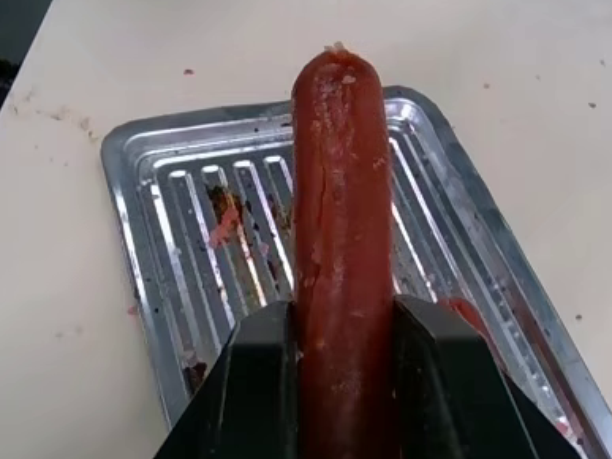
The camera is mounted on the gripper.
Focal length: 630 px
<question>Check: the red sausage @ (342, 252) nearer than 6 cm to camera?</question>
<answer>No.</answer>
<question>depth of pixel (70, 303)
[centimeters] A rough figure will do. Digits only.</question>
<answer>21</answer>
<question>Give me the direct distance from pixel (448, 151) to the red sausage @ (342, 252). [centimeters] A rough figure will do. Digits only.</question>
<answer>18</answer>
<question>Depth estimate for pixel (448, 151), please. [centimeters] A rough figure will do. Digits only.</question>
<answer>26</answer>
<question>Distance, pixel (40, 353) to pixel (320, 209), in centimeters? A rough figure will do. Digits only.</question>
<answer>14</answer>
